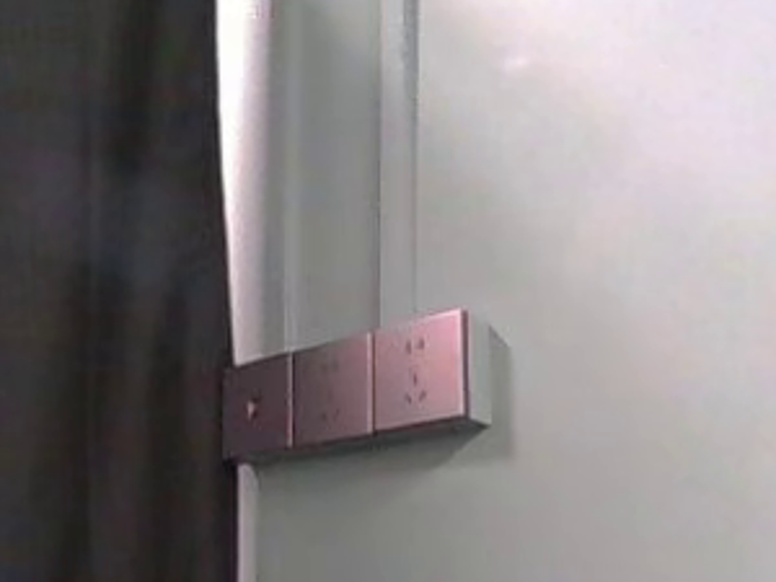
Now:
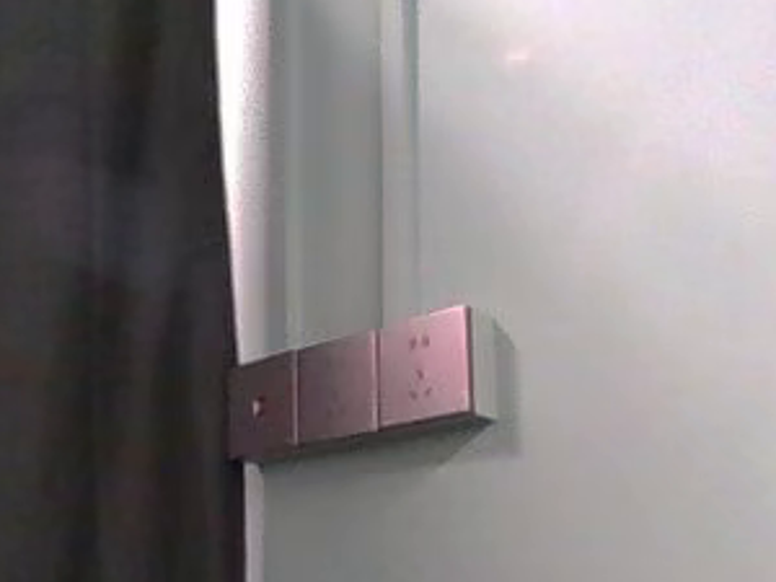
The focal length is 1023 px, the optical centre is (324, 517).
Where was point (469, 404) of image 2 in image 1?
[464, 409]
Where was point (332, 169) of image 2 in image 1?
[330, 171]
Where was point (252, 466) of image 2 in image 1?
[246, 468]
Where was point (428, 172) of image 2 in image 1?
[426, 175]
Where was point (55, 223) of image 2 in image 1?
[52, 221]
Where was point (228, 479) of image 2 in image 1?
[222, 481]
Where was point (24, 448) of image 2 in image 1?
[17, 446]
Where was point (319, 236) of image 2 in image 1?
[316, 238]
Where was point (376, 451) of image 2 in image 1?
[370, 454]
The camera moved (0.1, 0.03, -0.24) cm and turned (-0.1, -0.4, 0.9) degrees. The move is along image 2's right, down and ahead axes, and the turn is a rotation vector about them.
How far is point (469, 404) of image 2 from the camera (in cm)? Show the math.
Same point in image 1: (464, 409)
Lens distortion: small
Corrected for the turn = (464, 409) rotated by (0.1, 0.4, -0.9) degrees = (470, 405)
Disparity in x = 470 - 469 = 1 px, too small to triangulate
Depth ≈ 77.4 cm
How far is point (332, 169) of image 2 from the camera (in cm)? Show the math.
Same point in image 1: (330, 171)
Lens distortion: small
Corrected for the turn = (330, 171) rotated by (0.1, 0.4, -0.9) degrees = (332, 169)
Disparity in x = 332 - 332 = 0 px, too small to triangulate
Depth ≈ 95.0 cm
